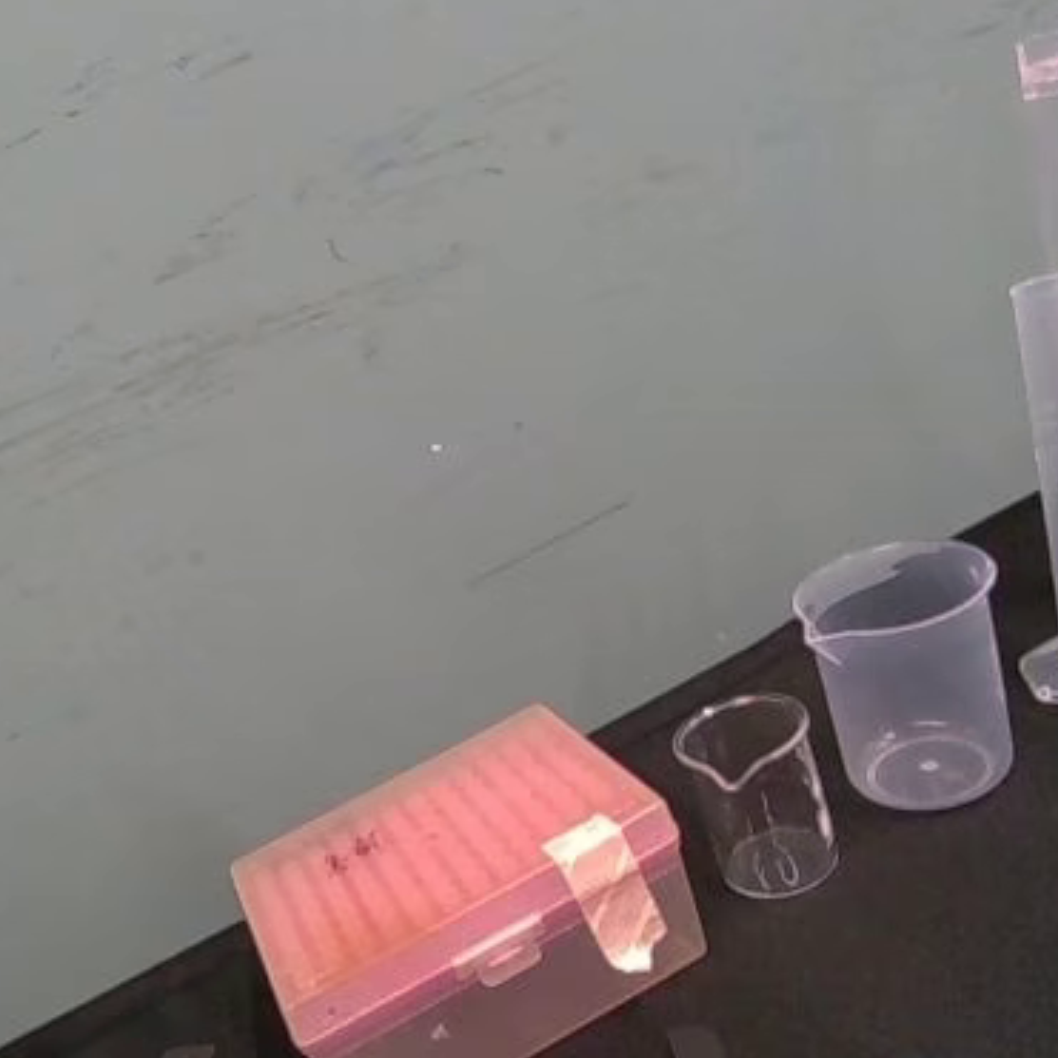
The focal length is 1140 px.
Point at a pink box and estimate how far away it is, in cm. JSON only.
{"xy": [466, 925], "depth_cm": 31.2}
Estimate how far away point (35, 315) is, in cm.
57.9
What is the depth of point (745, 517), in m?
0.736
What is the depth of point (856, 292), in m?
0.711
